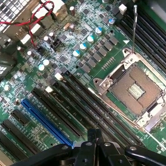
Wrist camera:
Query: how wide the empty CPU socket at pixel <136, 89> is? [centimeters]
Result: 6 cm.
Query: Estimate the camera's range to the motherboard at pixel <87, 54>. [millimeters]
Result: 202 mm.
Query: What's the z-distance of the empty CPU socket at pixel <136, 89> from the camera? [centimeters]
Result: 20 cm.
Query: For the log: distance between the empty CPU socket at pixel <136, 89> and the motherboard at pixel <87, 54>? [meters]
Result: 0.08 m.
